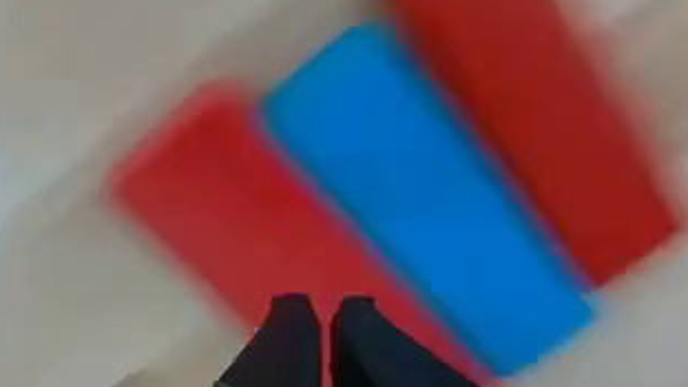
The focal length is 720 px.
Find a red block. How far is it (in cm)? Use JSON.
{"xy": [478, 14], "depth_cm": 11.8}
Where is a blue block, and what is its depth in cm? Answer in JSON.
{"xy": [366, 124], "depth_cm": 12.1}
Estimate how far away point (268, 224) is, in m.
0.126
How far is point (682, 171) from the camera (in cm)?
14.8
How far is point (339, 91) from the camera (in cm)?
11.8
